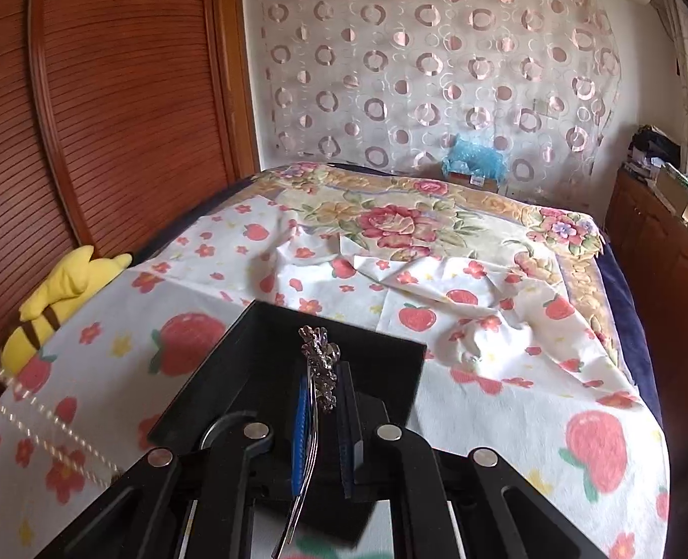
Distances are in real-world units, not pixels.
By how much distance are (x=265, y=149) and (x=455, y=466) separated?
2373 millimetres

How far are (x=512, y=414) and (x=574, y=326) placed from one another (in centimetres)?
44.0

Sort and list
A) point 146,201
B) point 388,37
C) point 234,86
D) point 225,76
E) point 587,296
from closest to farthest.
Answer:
point 587,296 → point 146,201 → point 225,76 → point 388,37 → point 234,86

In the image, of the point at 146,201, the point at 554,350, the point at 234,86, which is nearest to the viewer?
the point at 554,350

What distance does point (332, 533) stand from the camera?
138mm

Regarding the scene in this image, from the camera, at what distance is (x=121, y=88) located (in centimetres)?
61.0

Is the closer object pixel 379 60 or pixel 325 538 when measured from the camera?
pixel 325 538

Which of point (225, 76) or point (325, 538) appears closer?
point (325, 538)

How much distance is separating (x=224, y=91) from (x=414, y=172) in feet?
4.165

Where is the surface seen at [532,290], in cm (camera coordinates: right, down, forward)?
(45.0, 2.0, 64.2)

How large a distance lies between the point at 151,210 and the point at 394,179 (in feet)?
3.097

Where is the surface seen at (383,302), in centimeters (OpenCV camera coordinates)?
(8.7, 5.0, 67.4)

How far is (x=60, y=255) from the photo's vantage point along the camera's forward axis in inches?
23.44

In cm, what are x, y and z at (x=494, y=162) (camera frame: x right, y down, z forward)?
(89.0, -69.2, 158.7)

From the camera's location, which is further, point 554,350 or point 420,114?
point 420,114

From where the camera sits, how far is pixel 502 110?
1451 millimetres

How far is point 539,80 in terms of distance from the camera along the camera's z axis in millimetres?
1223

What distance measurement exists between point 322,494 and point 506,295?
66.3 centimetres

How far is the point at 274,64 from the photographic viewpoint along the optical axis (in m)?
1.689

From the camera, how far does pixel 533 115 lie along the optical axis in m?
1.369

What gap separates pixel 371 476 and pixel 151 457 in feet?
0.184

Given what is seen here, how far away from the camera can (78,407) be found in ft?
0.627

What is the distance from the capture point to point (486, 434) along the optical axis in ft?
0.615
